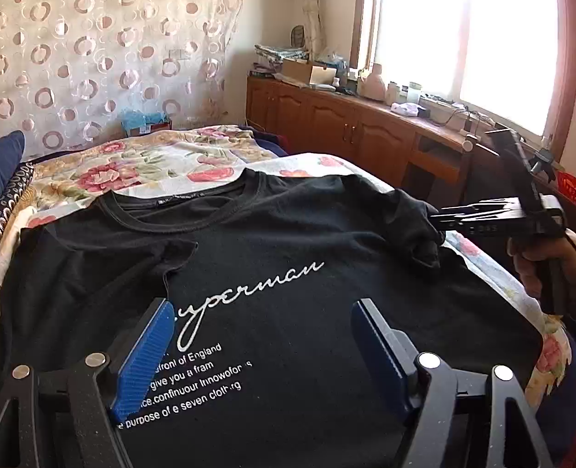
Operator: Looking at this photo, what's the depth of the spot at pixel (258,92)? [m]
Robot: 2.01 m
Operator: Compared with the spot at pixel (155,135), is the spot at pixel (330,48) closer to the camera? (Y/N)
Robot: N
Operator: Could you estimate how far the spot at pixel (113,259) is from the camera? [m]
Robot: 0.22 m
